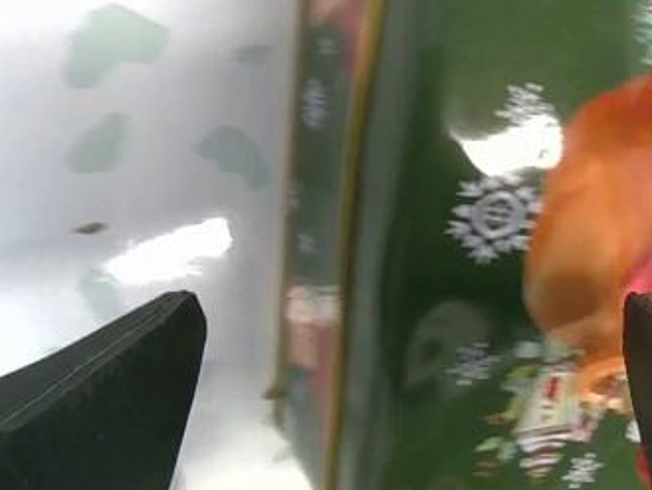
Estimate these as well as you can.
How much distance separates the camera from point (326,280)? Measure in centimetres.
16.1 centimetres or so.
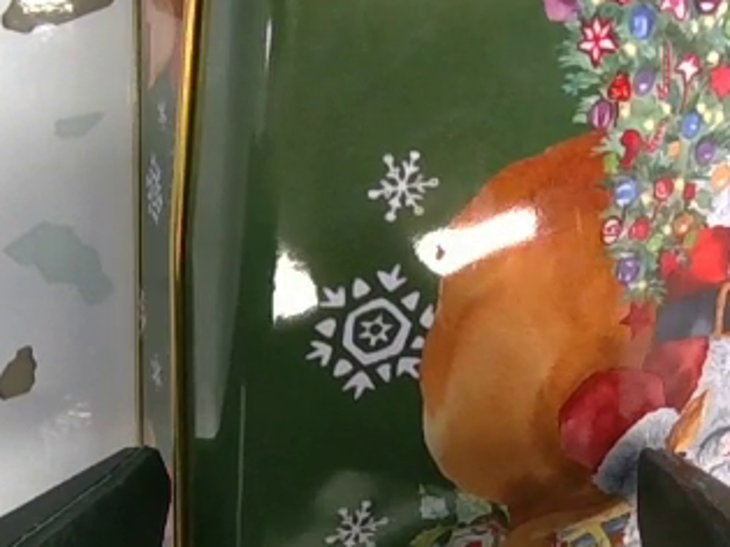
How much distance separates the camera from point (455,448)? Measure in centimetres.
12.9 centimetres or so.
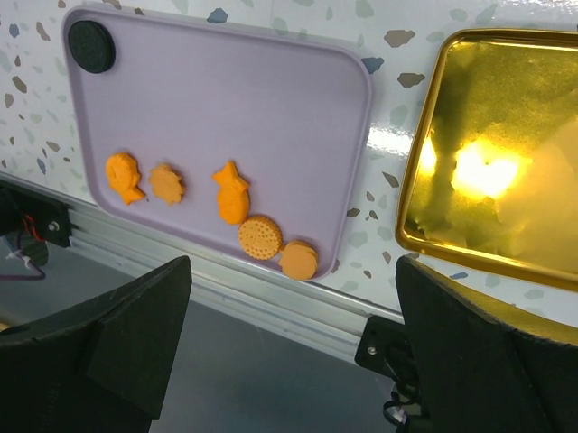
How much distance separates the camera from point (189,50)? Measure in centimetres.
31.4 centimetres or so.
